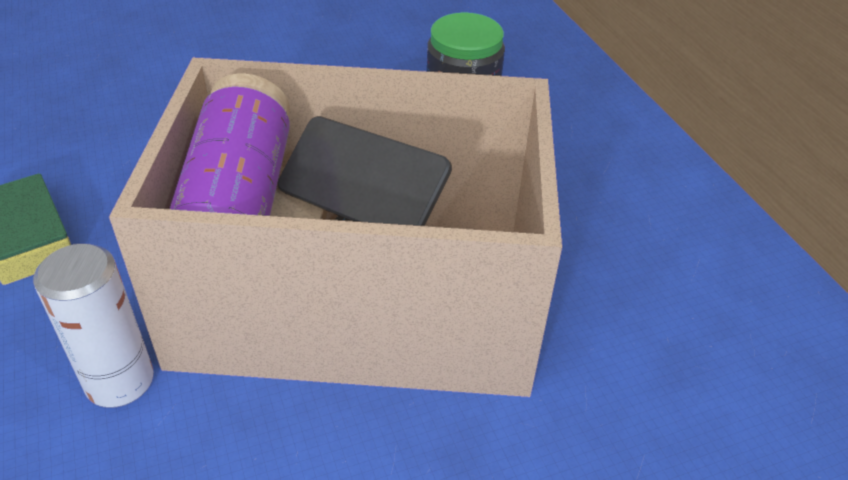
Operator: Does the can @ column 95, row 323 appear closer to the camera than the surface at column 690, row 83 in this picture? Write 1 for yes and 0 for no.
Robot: 1
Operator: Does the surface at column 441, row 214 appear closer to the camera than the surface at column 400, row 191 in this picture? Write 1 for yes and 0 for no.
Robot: 0
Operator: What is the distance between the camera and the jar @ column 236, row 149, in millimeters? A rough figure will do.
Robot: The depth is 569 mm.
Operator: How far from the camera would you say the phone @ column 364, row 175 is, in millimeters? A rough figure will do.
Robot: 600 mm.
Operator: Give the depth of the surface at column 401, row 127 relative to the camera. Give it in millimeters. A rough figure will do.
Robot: The depth is 687 mm.
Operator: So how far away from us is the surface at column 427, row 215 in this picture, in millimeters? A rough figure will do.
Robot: Maybe 567 mm.
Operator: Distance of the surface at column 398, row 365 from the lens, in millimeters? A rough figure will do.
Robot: The surface at column 398, row 365 sits about 614 mm away.
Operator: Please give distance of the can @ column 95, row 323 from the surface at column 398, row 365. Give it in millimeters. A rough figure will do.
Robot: Approximately 223 mm.
